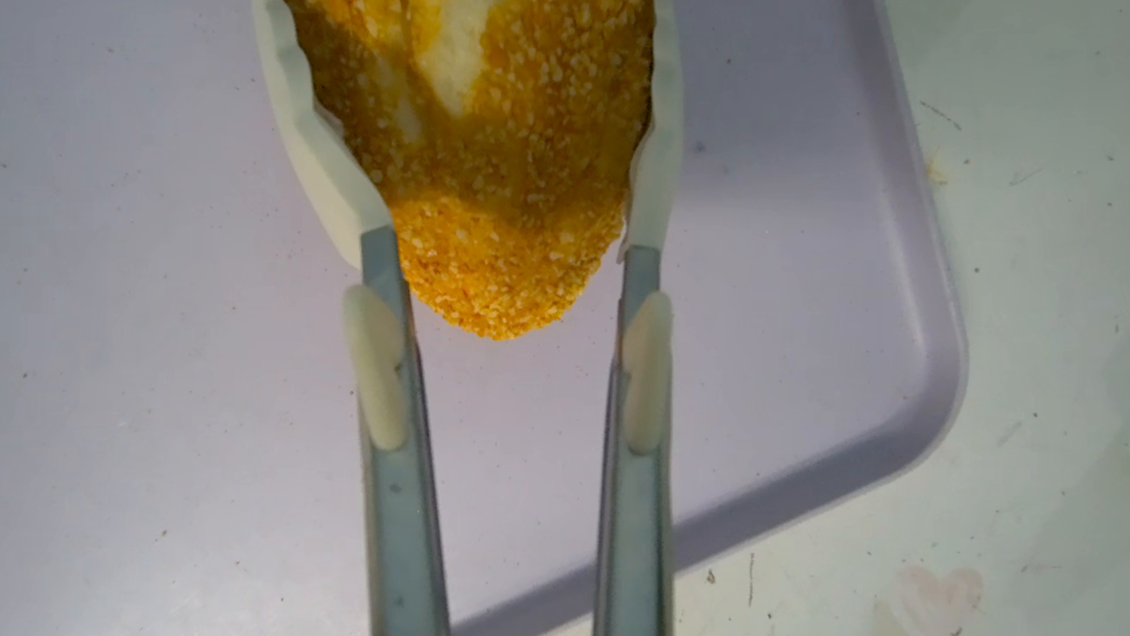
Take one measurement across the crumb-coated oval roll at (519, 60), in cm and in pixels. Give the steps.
Actual size ~ 6.6 cm
Edge pixels: (310, 60), (650, 60)
Size in pixels = 650 - 310 = 340 px
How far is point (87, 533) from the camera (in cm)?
18.2
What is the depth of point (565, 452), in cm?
19.5
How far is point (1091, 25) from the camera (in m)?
0.197
